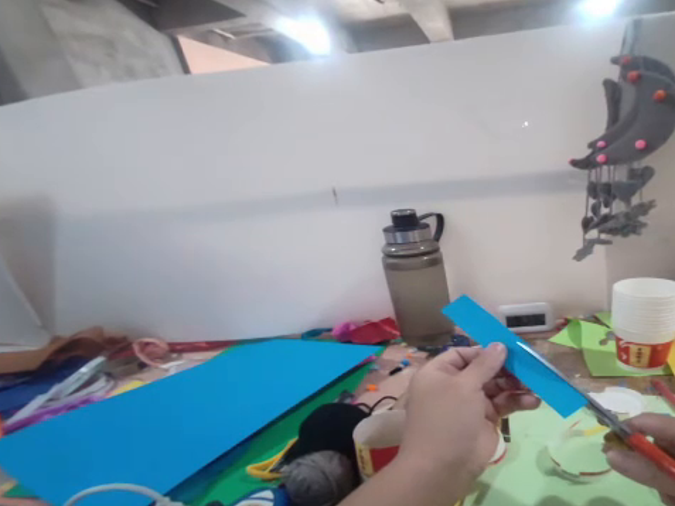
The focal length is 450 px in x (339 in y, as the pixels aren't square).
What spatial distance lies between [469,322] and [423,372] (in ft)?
0.20

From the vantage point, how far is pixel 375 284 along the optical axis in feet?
2.20

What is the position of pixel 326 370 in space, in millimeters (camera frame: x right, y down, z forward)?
(-12, 197, 567)

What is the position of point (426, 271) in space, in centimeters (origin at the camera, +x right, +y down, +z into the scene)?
(12.2, 3.5, 60.2)

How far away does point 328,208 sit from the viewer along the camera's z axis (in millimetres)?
680

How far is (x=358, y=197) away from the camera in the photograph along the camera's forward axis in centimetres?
66.4

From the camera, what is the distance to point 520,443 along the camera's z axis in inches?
13.70

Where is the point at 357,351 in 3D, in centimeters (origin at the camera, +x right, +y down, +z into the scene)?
(2.9, 18.2, 61.9)

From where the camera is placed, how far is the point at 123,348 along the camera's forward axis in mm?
797

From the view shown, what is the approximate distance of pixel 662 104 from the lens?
375 millimetres

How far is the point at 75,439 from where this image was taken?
0.54m

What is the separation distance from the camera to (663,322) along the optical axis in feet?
1.27

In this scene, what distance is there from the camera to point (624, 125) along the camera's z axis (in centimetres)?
41.7
